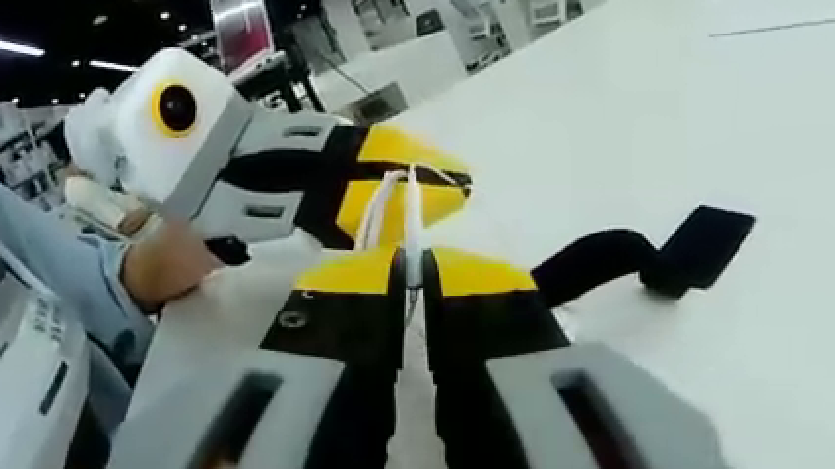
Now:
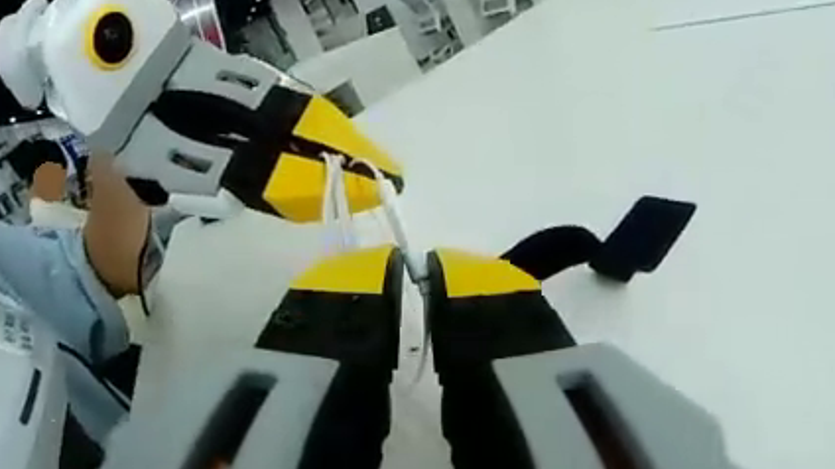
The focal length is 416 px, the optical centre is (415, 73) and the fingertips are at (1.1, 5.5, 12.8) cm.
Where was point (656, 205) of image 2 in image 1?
[714, 216]
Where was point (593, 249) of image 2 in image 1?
[647, 257]
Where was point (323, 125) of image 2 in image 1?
[385, 144]
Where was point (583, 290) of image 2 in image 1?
[633, 304]
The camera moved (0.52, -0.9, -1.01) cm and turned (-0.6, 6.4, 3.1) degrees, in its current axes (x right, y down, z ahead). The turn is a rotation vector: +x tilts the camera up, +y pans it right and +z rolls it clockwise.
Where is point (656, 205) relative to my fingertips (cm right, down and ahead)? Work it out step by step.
Match in image 1: (714, 216)
Lens distortion: too large to triangulate
Depth ≈ 17.7 cm
Right of the camera ≈ 12.2 cm
Down from the camera ≈ 6.7 cm
From the fingertips = (right, down, depth) - fingertips = (12.2, 6.7, 17.7) - (1.1, 5.5, 12.8) = (11.1, 1.2, 4.9) cm
Would closing now pinch that exact spot? no
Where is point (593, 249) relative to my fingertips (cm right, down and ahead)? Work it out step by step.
Match in image 1: (647, 257)
Lens distortion: too large to triangulate
Depth ≈ 17.1 cm
Right of the camera ≈ 8.4 cm
Down from the camera ≈ 8.3 cm
From the fingertips = (right, down, depth) - fingertips = (8.4, 8.3, 17.1) - (1.1, 5.5, 12.8) = (7.3, 2.8, 4.3) cm
Would closing now pinch that exact spot? no
